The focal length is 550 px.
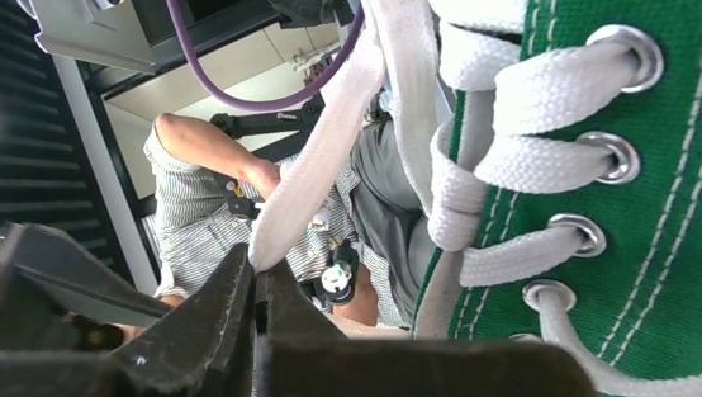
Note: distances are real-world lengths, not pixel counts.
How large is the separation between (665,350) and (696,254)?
27mm

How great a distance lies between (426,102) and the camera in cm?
11.7

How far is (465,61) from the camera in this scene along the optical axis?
0.299 ft

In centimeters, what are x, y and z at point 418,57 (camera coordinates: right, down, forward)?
(1.3, -2.8, 10.8)

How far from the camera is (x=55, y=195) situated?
115.89 inches

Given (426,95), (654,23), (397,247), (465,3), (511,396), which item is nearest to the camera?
(511,396)

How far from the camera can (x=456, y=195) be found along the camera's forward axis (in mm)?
106

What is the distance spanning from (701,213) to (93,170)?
12.278 feet

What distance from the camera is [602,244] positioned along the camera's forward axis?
3.81 inches

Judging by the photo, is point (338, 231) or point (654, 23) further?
point (338, 231)

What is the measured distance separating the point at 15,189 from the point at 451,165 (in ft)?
10.132

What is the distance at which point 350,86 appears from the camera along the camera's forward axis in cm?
11.6

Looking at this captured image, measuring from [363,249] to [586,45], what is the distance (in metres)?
1.108

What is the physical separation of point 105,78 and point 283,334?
4348mm

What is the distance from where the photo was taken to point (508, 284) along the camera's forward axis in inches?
4.55

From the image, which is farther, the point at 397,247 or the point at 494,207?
the point at 397,247

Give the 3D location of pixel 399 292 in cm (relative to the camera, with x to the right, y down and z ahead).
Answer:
(9.2, 18.5, 110.1)

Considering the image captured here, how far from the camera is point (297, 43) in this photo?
14.359 ft

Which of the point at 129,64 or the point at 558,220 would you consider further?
the point at 129,64

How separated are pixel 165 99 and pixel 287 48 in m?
1.076

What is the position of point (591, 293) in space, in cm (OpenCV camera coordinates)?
(4.4, 1.7, 10.6)

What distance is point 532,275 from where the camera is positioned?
0.111m

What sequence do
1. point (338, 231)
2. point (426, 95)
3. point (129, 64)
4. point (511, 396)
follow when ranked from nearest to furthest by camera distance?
point (511, 396) → point (426, 95) → point (129, 64) → point (338, 231)
